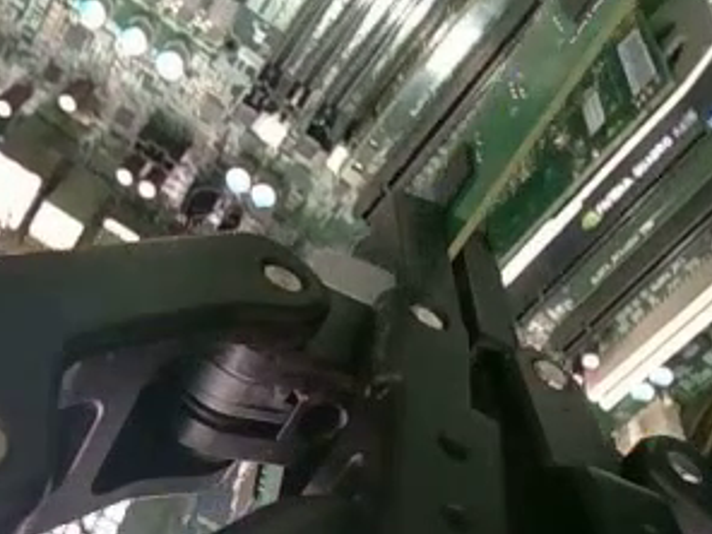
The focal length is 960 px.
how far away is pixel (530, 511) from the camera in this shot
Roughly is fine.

11 cm.

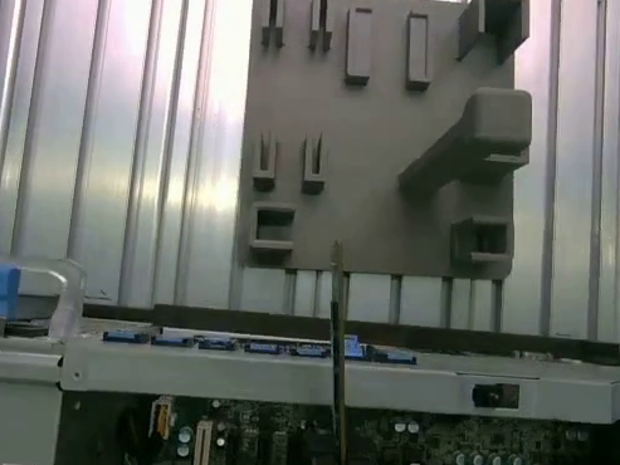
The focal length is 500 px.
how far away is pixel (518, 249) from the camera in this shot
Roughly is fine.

39 cm.

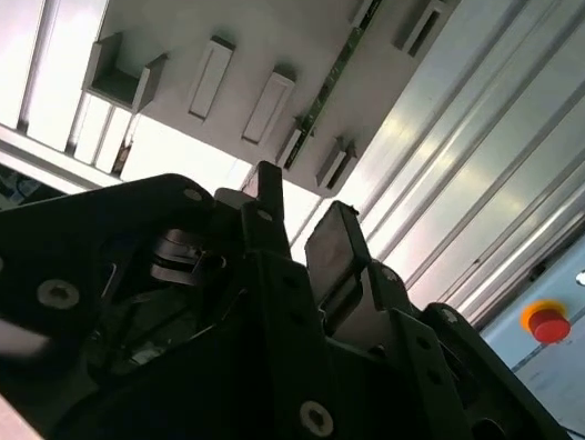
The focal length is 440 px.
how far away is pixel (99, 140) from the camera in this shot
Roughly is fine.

35 cm.

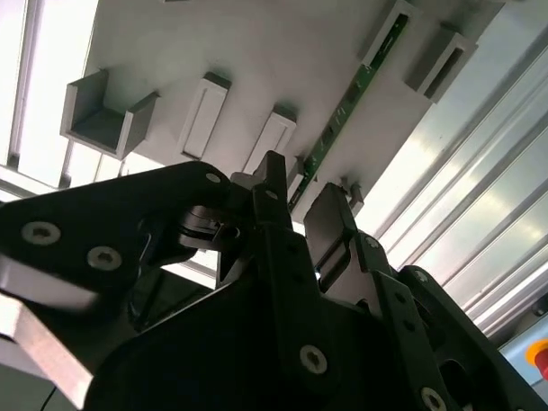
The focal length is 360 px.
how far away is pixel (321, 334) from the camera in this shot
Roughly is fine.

7 cm.

